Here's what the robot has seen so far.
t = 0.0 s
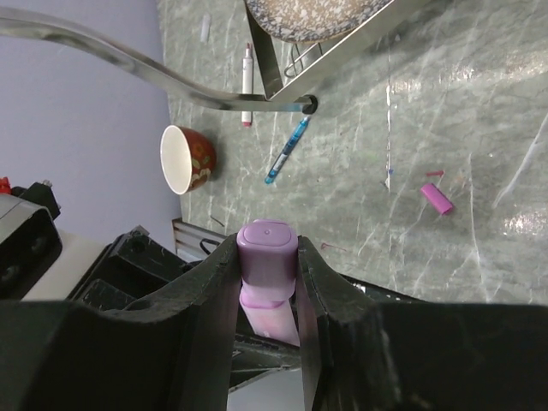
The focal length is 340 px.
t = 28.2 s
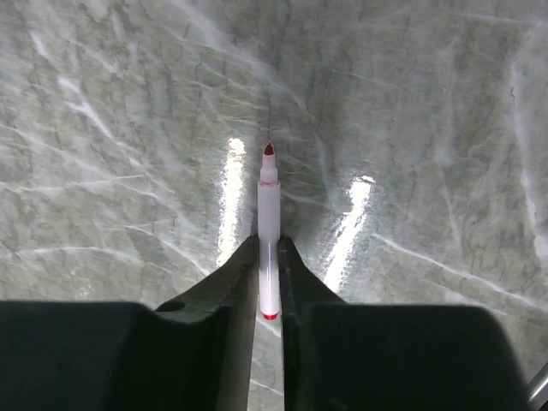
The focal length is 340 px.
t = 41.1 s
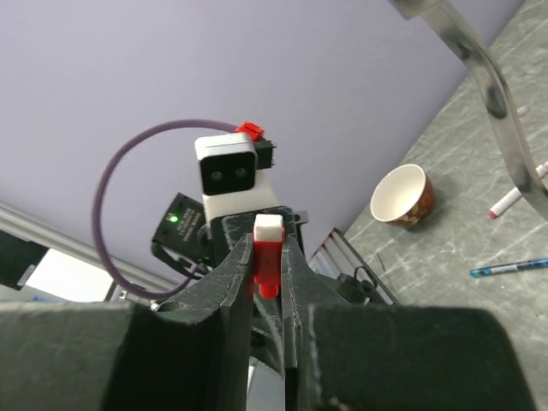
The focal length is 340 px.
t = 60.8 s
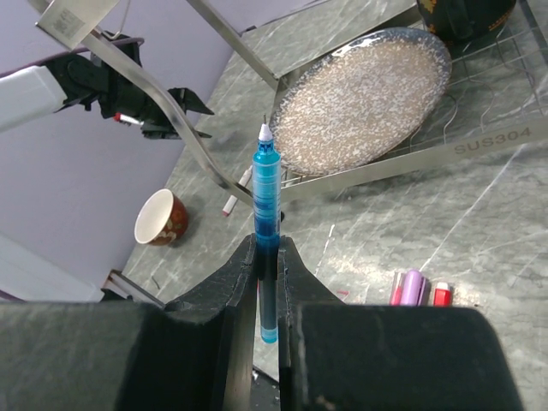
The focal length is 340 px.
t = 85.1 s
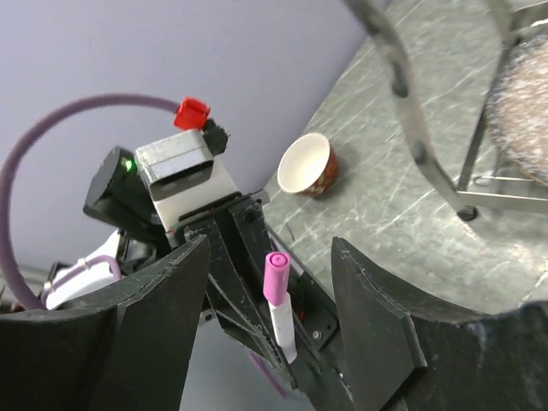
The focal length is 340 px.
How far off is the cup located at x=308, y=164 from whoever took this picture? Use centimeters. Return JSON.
{"result_cm": 63}
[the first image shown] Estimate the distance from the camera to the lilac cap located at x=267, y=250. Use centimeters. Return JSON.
{"result_cm": 13}
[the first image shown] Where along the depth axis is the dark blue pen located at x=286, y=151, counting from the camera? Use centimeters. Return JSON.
{"result_cm": 44}
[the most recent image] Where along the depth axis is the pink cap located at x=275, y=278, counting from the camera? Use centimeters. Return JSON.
{"result_cm": 17}
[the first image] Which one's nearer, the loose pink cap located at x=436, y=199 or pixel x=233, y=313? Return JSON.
{"result": "pixel x=233, y=313"}
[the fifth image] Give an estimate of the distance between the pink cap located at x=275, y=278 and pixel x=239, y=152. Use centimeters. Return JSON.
{"result_cm": 58}
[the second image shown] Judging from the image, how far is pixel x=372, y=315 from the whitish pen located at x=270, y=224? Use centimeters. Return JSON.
{"result_cm": 11}
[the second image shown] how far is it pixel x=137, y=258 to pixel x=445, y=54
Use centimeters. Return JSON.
{"result_cm": 15}
